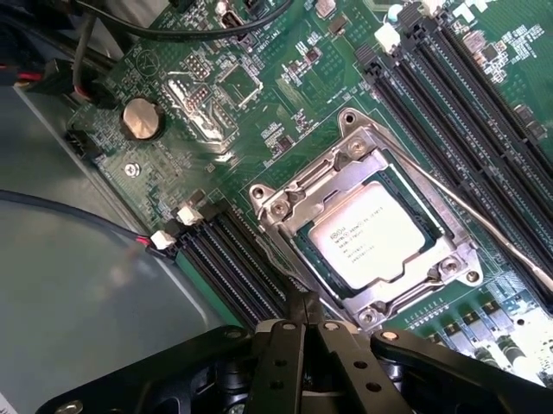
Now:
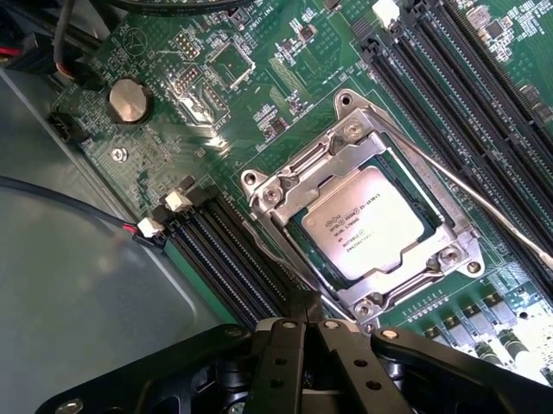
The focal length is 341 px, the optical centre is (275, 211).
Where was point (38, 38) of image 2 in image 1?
[59, 63]
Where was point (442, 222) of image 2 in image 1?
[442, 234]
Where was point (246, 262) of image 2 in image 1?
[255, 272]
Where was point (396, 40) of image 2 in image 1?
[397, 63]
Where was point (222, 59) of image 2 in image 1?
[231, 79]
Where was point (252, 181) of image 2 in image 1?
[260, 195]
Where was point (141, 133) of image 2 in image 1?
[153, 149]
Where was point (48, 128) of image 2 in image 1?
[64, 144]
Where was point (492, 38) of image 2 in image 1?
[488, 61]
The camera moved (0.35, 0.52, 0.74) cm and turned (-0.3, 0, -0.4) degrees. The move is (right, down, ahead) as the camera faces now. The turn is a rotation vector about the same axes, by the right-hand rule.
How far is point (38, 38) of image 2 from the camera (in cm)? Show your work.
In image 1: (59, 63)
Lens distortion: small
With the camera's turn undone = (59, 63) rotated by (0.3, 0, 0.4) degrees = (60, 59)
Disparity in x = 60 - 38 = 22 px
Pixels from centre = 60 - 275 = -215 px
Depth = (focal length · move right - pixels from centre · move ahead) / disparity = (341 · 0.35 - (-215) · 0.74) / 22 = (119.35 - (-159.1)) / 22 = 278.45 / 22 = 12.7 cm
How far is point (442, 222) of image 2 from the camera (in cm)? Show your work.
In image 1: (442, 234)
Lens distortion: small
With the camera's turn undone = (442, 234) rotated by (0.3, 0, 0.4) degrees = (442, 233)
Disparity in y = 233 - 222 = 11 px
Pixels from centre = 233 - 211 = 22 px
Depth = (focal length · move down - pixels from centre · move ahead) / disparity = (341 · 0.52 - 22 · 0.74) / 11 = (177.32 - 16.28) / 11 = 161.04 / 11 = 14.6 cm
